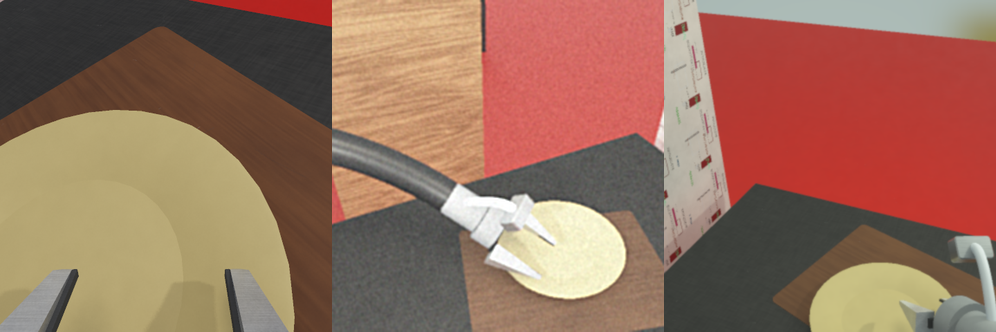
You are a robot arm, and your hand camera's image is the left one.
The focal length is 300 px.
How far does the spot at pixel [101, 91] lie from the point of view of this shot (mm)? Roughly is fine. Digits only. 270
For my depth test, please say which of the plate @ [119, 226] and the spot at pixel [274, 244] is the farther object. plate @ [119, 226]
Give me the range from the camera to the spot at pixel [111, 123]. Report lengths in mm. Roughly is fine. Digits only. 219
